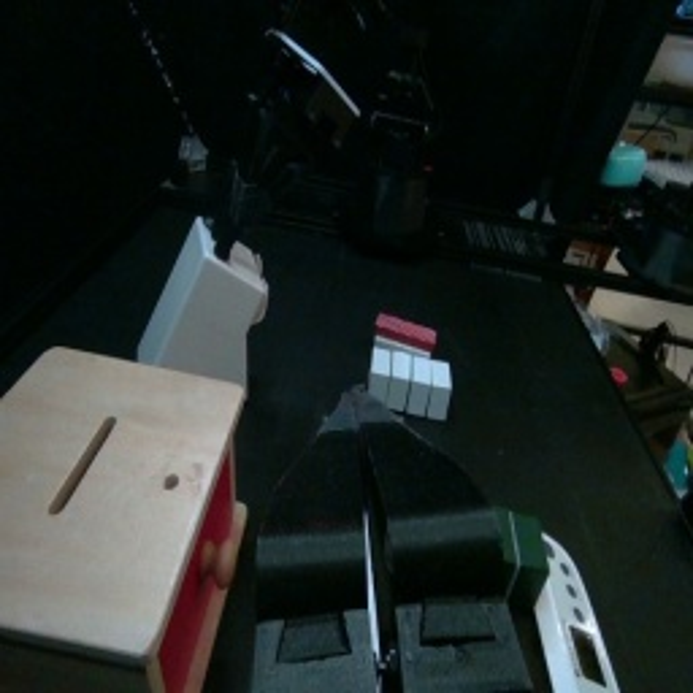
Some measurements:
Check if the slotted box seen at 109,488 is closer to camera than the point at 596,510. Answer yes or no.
Yes.
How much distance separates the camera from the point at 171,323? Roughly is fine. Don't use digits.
Forty-three centimetres.
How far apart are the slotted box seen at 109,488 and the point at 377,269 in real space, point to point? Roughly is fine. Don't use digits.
Fifty-eight centimetres.
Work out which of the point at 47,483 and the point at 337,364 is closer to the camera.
The point at 47,483.
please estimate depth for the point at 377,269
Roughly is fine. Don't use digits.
Seventy-eight centimetres.
